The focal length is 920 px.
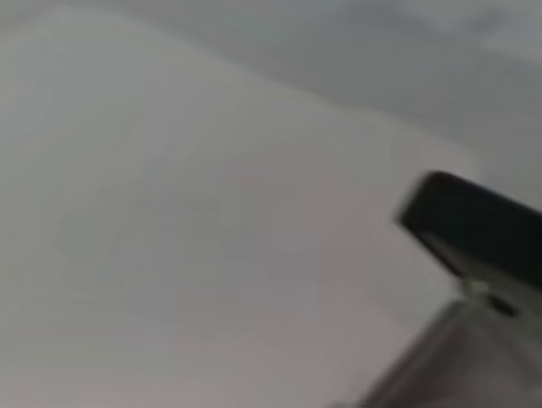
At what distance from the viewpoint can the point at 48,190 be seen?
1.297ft

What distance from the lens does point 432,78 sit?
1.304ft

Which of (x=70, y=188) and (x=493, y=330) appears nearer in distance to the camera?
(x=493, y=330)

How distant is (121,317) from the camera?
337mm

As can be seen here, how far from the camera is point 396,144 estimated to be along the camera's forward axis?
0.374 m

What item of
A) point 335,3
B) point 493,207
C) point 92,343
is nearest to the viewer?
point 493,207

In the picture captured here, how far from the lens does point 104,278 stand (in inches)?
13.88

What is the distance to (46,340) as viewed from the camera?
335 millimetres

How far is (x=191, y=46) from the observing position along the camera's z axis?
44.9 centimetres

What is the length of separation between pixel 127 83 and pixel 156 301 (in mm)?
138

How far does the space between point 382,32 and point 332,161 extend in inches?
3.40

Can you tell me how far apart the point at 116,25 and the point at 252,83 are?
0.312 feet

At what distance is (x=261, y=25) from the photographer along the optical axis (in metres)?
0.452

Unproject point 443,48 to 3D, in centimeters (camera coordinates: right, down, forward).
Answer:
(7.8, -7.0, 41.1)

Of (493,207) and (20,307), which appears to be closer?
(493,207)

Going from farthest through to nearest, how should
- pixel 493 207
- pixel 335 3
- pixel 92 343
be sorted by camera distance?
1. pixel 335 3
2. pixel 92 343
3. pixel 493 207

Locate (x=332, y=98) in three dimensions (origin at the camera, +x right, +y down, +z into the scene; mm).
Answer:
(27, -46, 403)

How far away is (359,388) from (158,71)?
0.207m

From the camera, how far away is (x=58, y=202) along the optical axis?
0.389 m

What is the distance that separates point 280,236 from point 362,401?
8.3 centimetres

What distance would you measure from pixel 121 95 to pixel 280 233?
0.125m

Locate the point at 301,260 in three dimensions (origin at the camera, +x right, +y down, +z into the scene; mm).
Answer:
(11, 21, 340)

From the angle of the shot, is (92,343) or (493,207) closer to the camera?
(493,207)
